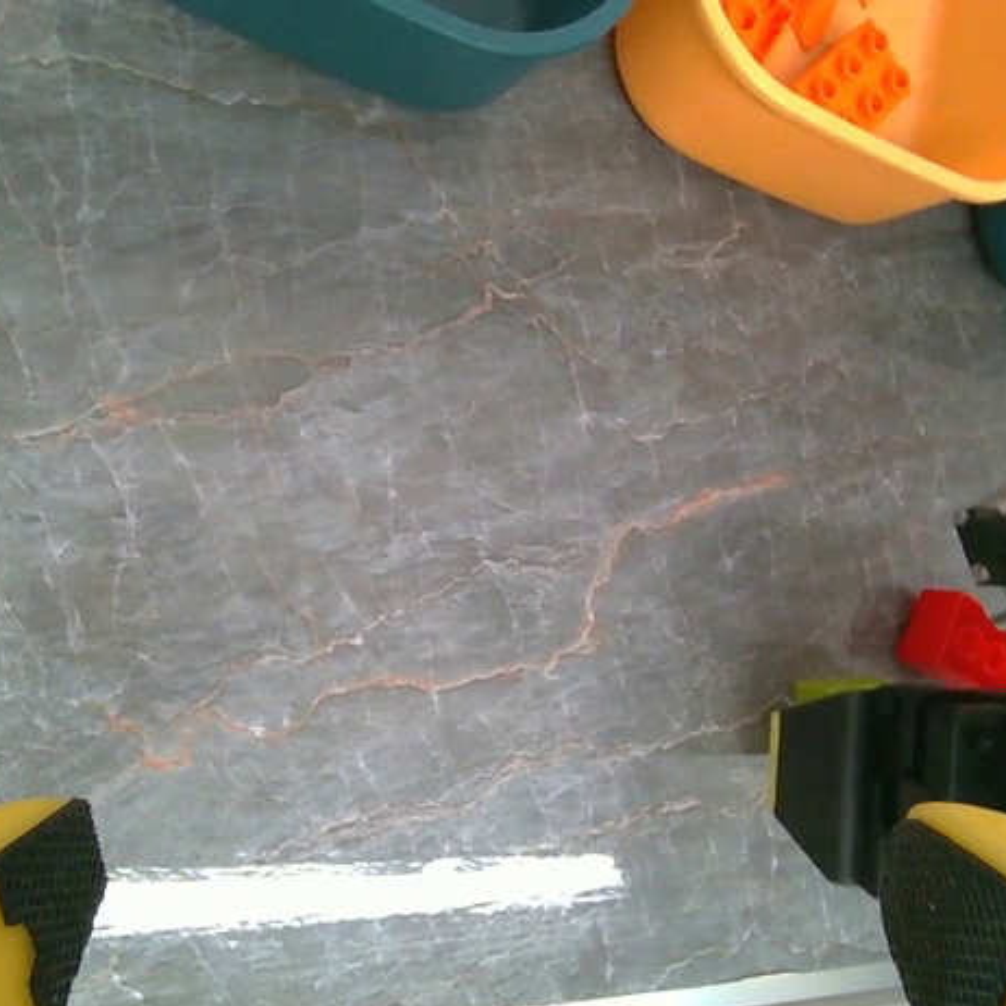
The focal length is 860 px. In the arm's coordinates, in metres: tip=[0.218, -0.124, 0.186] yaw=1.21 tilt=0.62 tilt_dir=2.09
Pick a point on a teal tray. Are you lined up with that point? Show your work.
Teal tray: at (440, 55)
Spot straight below the gripper: (258, 651)
Offset right in the picture ≈ 0.042 m
Offset up in the picture ≈ 0.161 m
Picture right, in the arm's axes = (cos(yaw), sin(yaw)) = (cos(1.21), sin(1.21)) = (0.353, 0.936)
Picture up, in the arm's axes = (-sin(yaw), cos(yaw)) = (-0.936, 0.353)
Move = offset right × picture right + offset up × picture up = 0.042 × (0.353, 0.936) + 0.161 × (-0.936, 0.353) = (-0.136, 0.096) m
Goal = tip + move = (0.218, -0.124) + (-0.136, 0.096) = (0.082, -0.028) m
Distance to move = √((-0.136)² + 0.096²) = 0.166 m
Lined up (within 0.02 m)? 0.166 ≥ 0.02, so no
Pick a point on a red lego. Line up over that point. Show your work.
Red lego: at (954, 643)
Spot straight below the gripper: (258, 651)
Offset right in the picture ≈ 0.260 m
Offset up in the picture ≈ -0.012 m
Picture right, in the arm's axes = (cos(yaw), sin(yaw)) = (cos(1.21), sin(1.21)) = (0.353, 0.936)
Picture up, in the arm's axes = (-sin(yaw), cos(yaw)) = (-0.936, 0.353)
Move = offset right × picture right + offset up × picture up = 0.260 × (0.353, 0.936) + (-0.012) × (-0.936, 0.353) = (0.103, 0.239) m
Goal = tip + move = (0.218, -0.124) + (0.103, 0.239) = (0.321, 0.115) m
Distance to move = √(0.103² + 0.239²) = 0.260 m
Lined up to begin with (within 0.02 m)? 0.260 ≥ 0.02, so no
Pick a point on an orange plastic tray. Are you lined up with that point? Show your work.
Orange plastic tray: at (998, 66)
Spot straight below the gripper: (258, 651)
Offset right in the picture ≈ 0.270 m
Offset up in the picture ≈ 0.208 m
Picture right, in the arm's axes = (cos(yaw), sin(yaw)) = (cos(1.21), sin(1.21)) = (0.353, 0.936)
Picture up, in the arm's axes = (-sin(yaw), cos(yaw)) = (-0.936, 0.353)
Move = offset right × picture right + offset up × picture up = 0.270 × (0.353, 0.936) + 0.208 × (-0.936, 0.353) = (-0.099, 0.326) m
Goal = tip + move = (0.218, -0.124) + (-0.099, 0.326) = (0.119, 0.202) m
Distance to move = √((-0.099)² + 0.326²) = 0.341 m
Lined up (within 0.02 m)? 0.341 ≥ 0.02, so no
